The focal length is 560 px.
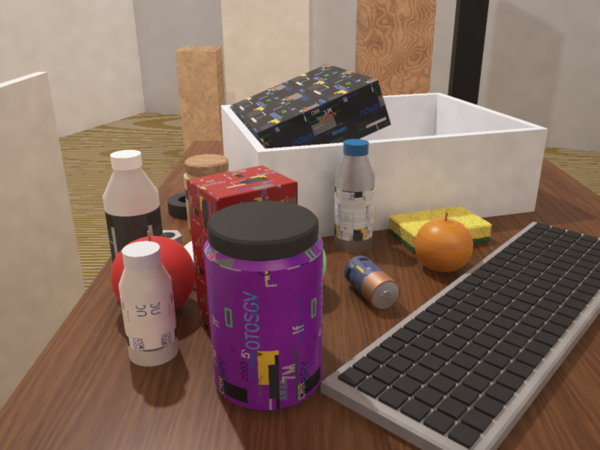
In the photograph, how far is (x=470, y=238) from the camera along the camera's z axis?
619 millimetres

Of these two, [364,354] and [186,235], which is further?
[186,235]

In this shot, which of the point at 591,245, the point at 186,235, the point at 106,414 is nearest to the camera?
the point at 106,414

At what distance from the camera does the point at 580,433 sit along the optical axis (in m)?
0.406

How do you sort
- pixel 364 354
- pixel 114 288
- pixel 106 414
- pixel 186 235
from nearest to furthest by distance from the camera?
pixel 106 414
pixel 364 354
pixel 114 288
pixel 186 235

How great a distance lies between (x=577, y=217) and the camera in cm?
78.6

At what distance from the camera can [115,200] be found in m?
0.569

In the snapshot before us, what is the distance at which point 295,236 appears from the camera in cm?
38.2

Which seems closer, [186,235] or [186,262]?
[186,262]

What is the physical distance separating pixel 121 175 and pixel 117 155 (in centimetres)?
2.0

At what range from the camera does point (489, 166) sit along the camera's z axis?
0.760 m

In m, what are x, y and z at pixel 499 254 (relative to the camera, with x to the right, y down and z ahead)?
(0.226, 0.034, 0.641)

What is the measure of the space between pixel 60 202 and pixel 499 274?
96.3 centimetres

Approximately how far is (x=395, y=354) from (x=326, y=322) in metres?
0.090

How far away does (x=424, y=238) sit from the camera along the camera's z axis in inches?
24.36

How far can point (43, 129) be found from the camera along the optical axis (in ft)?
3.738

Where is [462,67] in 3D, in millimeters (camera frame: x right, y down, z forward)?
(719, -696, 2497)

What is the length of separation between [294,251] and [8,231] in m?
0.806

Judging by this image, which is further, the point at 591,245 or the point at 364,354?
the point at 591,245

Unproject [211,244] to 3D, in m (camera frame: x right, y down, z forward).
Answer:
(-0.062, 0.014, 0.397)

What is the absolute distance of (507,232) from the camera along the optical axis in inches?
29.20

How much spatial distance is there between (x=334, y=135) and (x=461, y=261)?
23.7 centimetres
